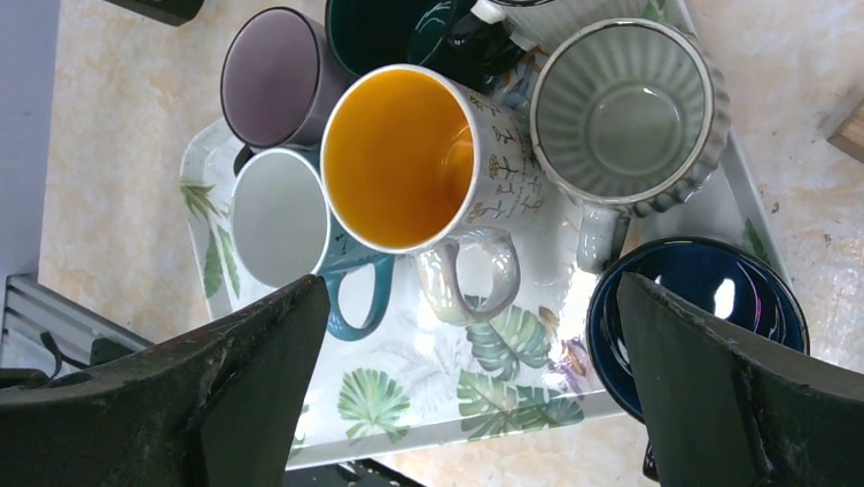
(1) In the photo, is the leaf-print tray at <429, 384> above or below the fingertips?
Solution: In the photo, the leaf-print tray at <429, 384> is below the fingertips.
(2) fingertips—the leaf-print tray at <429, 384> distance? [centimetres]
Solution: 24.4 cm.
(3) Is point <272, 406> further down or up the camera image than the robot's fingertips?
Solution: Point <272, 406> is further down in the camera image.
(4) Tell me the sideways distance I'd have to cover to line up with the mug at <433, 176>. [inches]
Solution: Should be 1.2 in to the left.
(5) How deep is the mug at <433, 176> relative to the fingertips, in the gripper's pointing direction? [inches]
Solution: Estimated 5.7 in.
